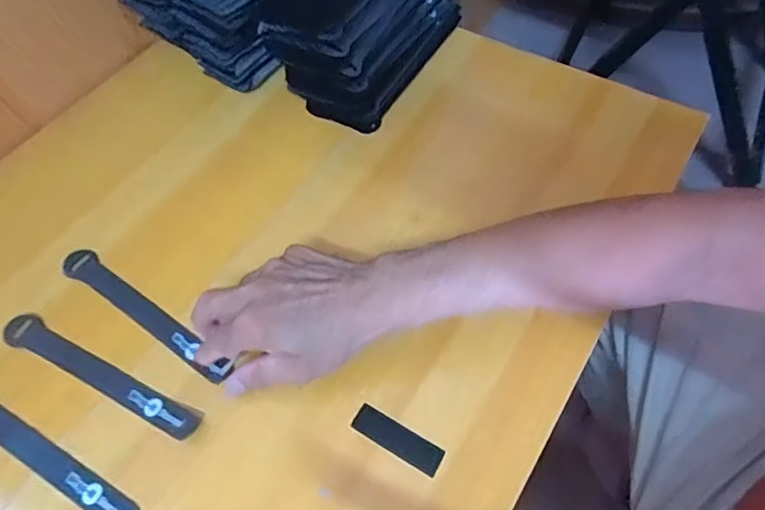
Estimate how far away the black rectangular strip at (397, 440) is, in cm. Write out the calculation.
Opposite edges: (355, 414), (440, 465)
True span ≈ 7.0 cm
Apparent span = √((440 − 355)² + (465 − 414)²) = 99 px
Focal length ≈ 530 px
Depth = focal length × true span ÷ apparent span = 530 × 7.0 ÷ 99 = 37.5 cm
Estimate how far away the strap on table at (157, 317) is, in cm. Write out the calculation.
Opposite edges: (68, 255), (229, 373)
True span ≈ 16.6 cm
Apparent span = √((229 − 68)² + (373 − 255)²) = 200 px
Depth = focal length × true span ÷ apparent span = 530 × 16.6 ÷ 200 = 44.0 cm
